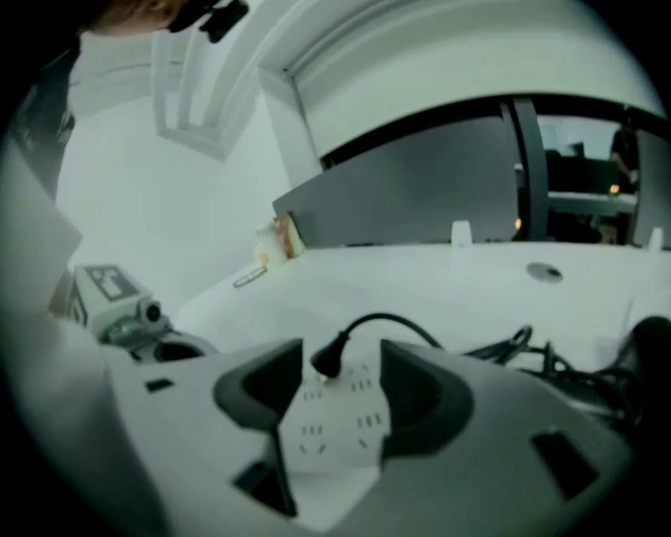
How long would a straight line from pixel (358, 126) to pixel (394, 387) be in cm? Just the number. 81.5
Looking at this photo, is pixel (452, 165) or pixel (394, 387) farther from where the picture was taken? pixel (452, 165)
Let me check the distance from pixel (233, 239) to pixel (307, 195). Report lengths in cm. Just the number. 96.3
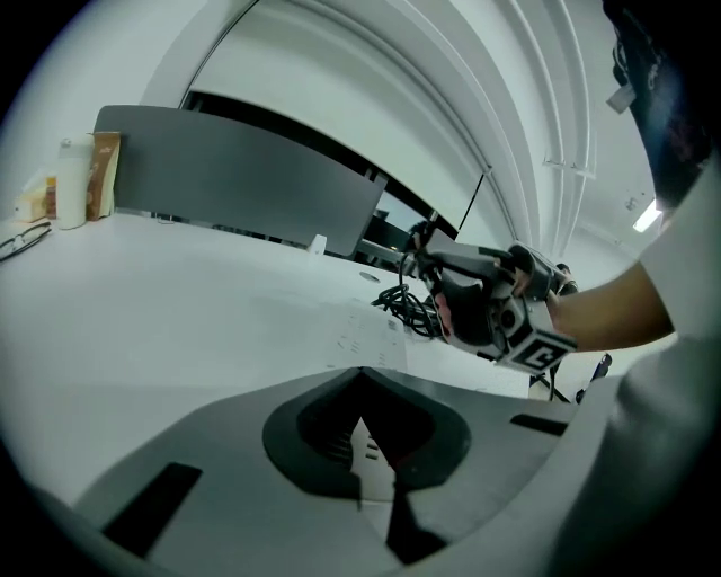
How long would a straight line from pixel (377, 291) to the grey partition at pixel (248, 182) be in cm? Just the number. 40.3
Looking at this photo, is the grey partition at pixel (248, 182) or pixel (460, 218) farther from where the picture was taken? pixel (460, 218)
Let me check the distance from pixel (210, 326) to pixel (421, 398). Report lengths in cm. Just the number. 18.0
